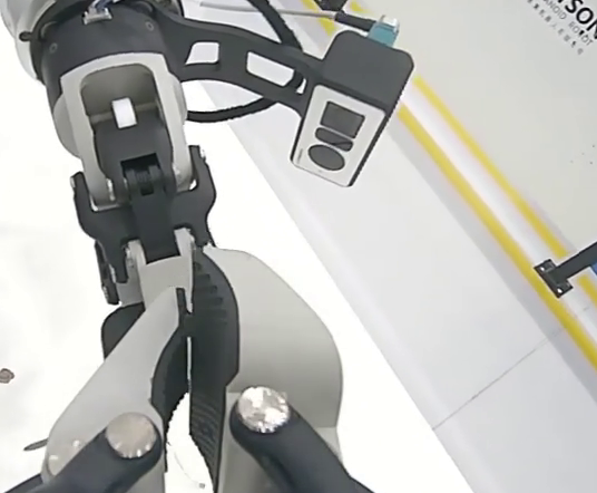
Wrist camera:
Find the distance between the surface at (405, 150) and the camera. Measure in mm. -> Around 1759 mm.
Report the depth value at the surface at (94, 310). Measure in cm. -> 42.6 cm or so.
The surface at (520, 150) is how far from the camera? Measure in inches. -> Estimated at 60.7 in.
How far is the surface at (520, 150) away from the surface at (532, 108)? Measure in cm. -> It comes to 11.2 cm.
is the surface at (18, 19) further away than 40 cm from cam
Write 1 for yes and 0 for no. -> 0
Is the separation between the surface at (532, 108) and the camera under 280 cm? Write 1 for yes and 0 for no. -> 1
